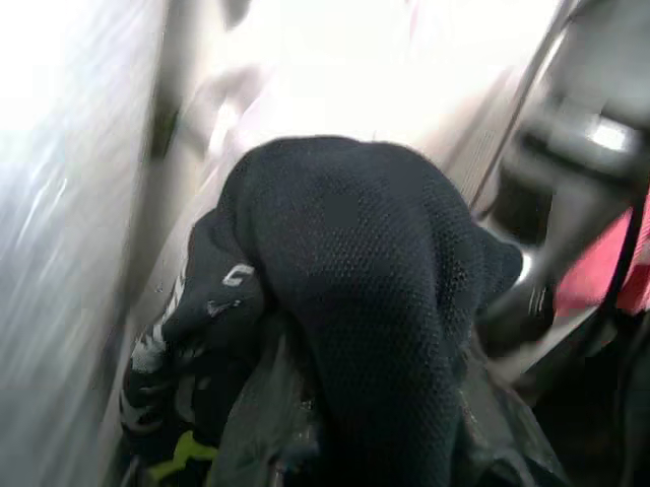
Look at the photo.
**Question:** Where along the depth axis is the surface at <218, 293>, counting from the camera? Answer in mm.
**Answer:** roughly 84 mm

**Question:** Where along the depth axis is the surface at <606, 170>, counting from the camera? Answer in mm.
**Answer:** roughly 188 mm

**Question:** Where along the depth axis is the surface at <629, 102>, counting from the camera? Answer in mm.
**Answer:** roughly 176 mm

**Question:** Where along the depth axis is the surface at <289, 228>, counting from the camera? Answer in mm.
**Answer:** roughly 69 mm

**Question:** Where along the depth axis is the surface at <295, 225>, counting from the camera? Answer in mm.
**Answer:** roughly 68 mm

